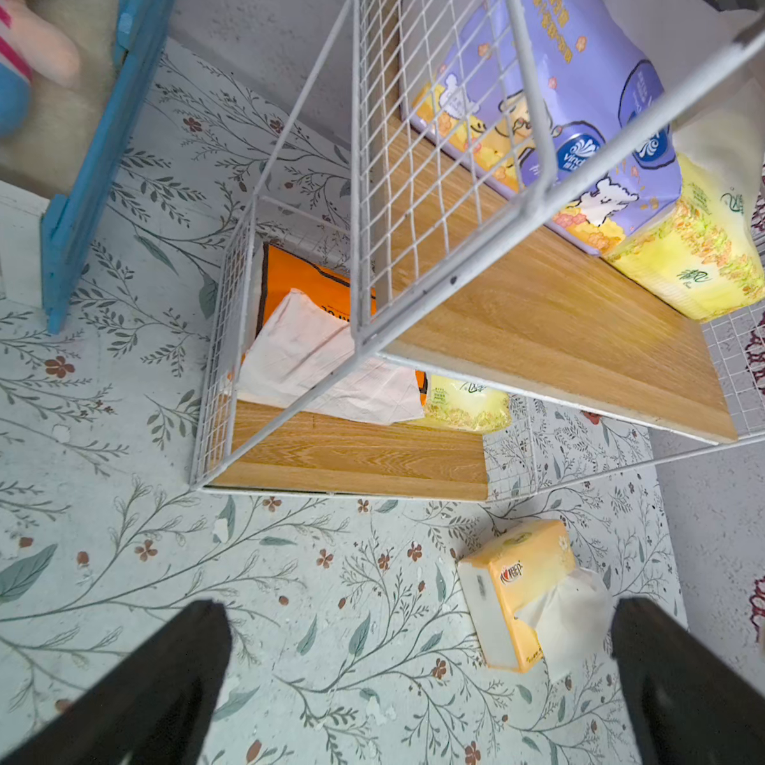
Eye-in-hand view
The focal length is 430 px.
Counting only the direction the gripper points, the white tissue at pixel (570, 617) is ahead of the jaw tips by 22.7 cm.
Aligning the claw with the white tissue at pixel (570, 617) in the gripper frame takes 14.3 cm to the right and 31.7 cm down.
